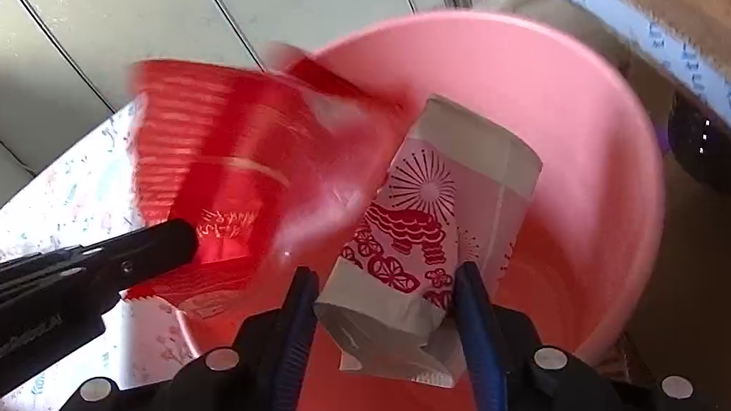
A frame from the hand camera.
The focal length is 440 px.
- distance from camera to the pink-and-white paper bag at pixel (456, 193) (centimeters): 13.2
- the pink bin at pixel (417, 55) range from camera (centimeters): 25.4
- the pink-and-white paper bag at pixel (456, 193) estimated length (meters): 0.089
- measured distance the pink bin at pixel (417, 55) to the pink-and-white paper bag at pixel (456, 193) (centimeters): 14.2
